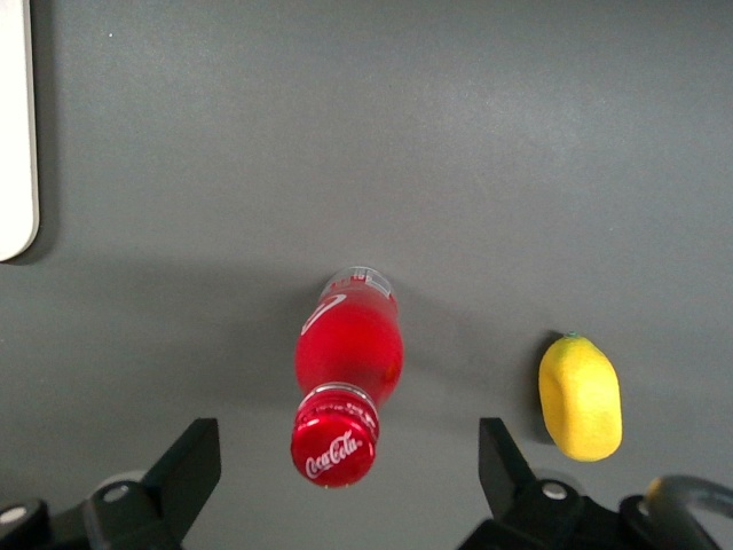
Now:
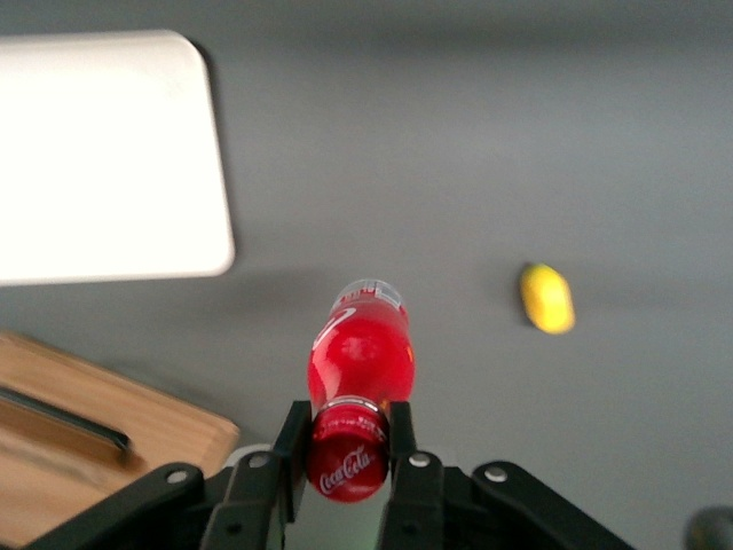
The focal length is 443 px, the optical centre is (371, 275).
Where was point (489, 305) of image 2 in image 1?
[480, 396]
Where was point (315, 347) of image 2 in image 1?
moved
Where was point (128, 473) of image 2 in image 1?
out of view
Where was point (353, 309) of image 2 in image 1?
moved
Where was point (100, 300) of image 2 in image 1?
out of view
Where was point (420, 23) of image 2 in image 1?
out of view
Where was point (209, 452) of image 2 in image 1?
out of view
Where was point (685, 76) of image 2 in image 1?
out of view
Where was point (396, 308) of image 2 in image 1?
moved
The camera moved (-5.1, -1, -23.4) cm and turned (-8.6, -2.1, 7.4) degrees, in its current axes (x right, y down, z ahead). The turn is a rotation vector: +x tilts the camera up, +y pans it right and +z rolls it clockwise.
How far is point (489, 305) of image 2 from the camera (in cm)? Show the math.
Same point in image 1: (480, 396)
Lens distortion: small
Corrected for the turn = (480, 396) rotated by (8.6, 2.1, -7.4) degrees = (504, 312)
Shift in x = 504 - 489 = 15 px
Pixels from centre = 504 - 371 = 133 px
Depth = (focal length * move right - pixels from centre * move ahead) / shift = (443 * (-5.1) - 133 * (-23.4)) / 15 = (-2259.3 - (-3112.2)) / 15 = 852.9 / 15 = 56.9 cm
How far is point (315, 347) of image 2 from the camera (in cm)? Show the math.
Same point in image 1: it moved, so can't triangulate
Depth by eye ≈ 19.8 cm
